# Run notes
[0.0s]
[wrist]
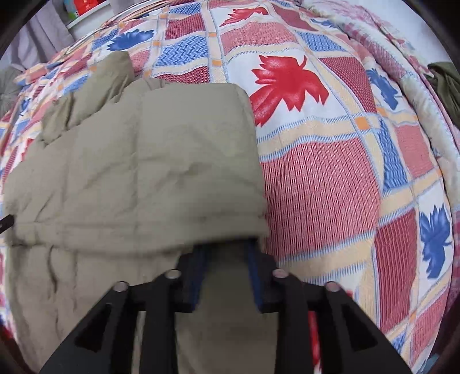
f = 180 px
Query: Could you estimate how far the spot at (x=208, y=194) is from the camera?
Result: I'd estimate 12.2 cm.
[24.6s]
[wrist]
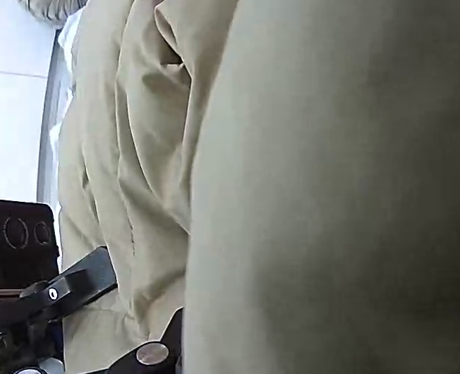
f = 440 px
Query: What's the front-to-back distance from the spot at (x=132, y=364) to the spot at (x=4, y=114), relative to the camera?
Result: About 94.5 cm further away.
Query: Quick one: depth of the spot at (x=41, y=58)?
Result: I'd say 107.5 cm.
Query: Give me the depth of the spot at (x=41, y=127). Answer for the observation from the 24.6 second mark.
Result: Estimated at 108.3 cm.
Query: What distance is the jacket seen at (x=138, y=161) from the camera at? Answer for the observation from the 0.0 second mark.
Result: Approximately 14.1 cm.
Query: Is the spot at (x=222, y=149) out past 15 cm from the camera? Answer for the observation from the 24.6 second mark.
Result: no
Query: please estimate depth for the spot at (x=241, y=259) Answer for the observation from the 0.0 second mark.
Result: 11.4 cm or so.
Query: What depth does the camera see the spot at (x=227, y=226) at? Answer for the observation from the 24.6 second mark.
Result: I'd estimate 6.2 cm.
